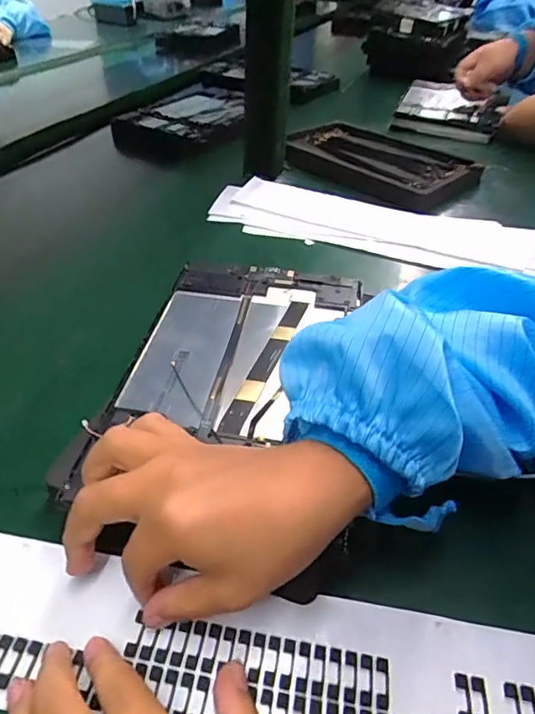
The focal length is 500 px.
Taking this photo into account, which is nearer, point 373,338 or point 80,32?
point 373,338

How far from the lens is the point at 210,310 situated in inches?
15.13

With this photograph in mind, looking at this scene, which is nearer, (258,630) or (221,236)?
(258,630)

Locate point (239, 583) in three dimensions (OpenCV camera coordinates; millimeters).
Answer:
(-11, 89, 196)

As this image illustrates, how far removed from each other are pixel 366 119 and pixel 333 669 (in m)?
1.092

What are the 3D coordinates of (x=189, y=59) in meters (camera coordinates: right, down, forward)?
(-0.224, -0.854, 1.439)

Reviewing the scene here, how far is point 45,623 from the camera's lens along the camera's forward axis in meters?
0.228

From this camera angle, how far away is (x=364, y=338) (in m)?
0.220

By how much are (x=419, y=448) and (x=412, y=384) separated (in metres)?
0.028

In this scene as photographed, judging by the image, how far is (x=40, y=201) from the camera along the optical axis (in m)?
0.805

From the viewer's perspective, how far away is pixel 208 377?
319mm

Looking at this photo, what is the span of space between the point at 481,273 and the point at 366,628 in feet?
0.598

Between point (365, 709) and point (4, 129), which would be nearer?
point (365, 709)

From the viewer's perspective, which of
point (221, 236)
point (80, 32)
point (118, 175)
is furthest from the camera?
point (80, 32)

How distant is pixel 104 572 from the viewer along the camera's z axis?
24.8 cm

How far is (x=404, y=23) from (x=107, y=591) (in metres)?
1.206

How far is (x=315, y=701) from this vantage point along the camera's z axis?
21.2 centimetres

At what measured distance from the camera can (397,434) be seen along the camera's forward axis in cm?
21.4

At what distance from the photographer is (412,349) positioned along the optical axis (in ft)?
0.704

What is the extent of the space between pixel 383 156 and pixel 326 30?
1.154m

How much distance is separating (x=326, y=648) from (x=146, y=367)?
0.192 m

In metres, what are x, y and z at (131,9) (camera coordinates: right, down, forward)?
(-0.371, -0.948, 1.368)

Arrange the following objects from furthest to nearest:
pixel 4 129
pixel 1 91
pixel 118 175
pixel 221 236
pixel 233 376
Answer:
pixel 4 129 > pixel 1 91 > pixel 118 175 > pixel 221 236 > pixel 233 376
